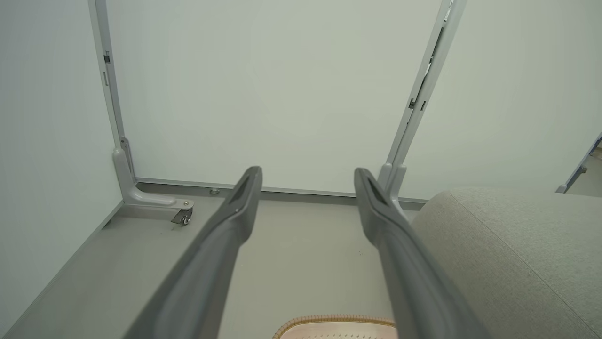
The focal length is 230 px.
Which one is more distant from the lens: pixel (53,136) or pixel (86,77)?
Pixel (86,77).

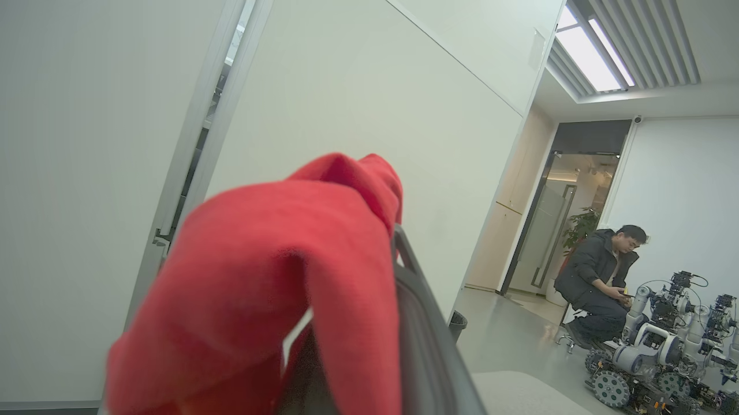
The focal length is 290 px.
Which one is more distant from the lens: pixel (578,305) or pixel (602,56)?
Pixel (602,56).

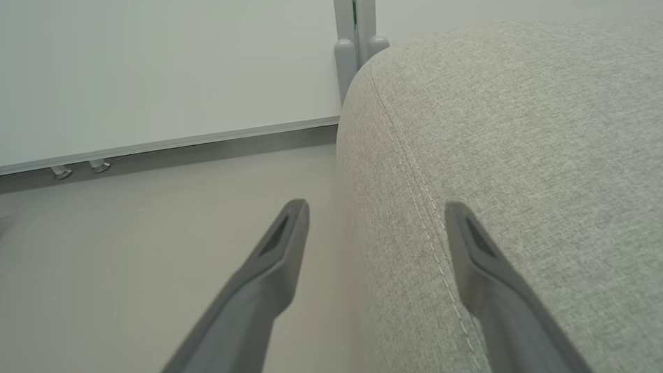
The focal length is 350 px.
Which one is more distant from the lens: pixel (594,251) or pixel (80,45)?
Pixel (80,45).

